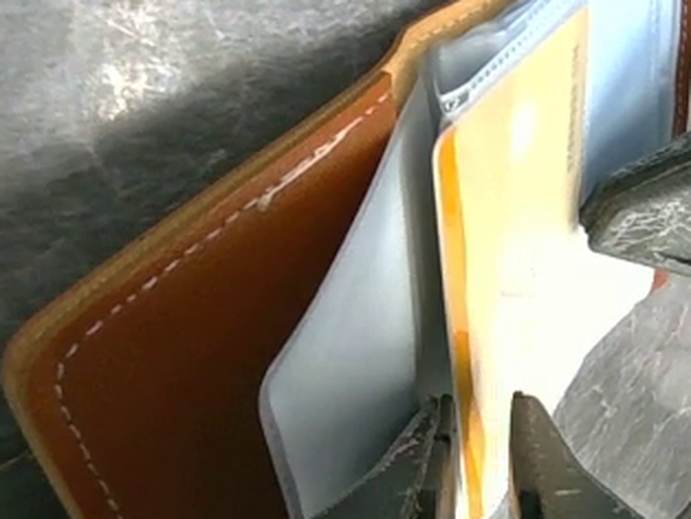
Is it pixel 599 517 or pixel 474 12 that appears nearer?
pixel 599 517

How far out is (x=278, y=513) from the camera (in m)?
0.132

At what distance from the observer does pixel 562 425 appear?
221mm

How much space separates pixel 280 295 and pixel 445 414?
35mm

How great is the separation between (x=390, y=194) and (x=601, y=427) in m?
0.152

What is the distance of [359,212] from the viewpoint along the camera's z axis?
0.402 feet

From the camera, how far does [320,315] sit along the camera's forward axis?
0.398 feet

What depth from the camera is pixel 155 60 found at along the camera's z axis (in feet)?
0.313

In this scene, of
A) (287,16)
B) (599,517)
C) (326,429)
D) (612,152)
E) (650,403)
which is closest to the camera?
(599,517)

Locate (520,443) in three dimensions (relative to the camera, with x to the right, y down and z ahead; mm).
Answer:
(24, 25, 116)

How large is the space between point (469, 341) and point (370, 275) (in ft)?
0.081

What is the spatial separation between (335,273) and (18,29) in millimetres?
52

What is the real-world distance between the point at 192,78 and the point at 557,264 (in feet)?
0.294

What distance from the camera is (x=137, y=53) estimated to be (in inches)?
3.69

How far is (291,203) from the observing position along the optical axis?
113 mm

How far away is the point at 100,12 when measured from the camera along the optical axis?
8.9 cm

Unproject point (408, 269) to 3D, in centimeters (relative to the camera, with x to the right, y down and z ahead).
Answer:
(1.0, 0.2, 13.3)

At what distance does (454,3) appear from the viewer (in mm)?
127

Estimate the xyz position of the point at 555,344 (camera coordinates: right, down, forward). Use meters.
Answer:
(0.044, 0.018, 0.175)

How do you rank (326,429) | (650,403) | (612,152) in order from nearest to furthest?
(326,429) < (612,152) < (650,403)

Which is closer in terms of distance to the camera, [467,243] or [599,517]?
[599,517]

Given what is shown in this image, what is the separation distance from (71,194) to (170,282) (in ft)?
0.049

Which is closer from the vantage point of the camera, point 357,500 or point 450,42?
point 357,500
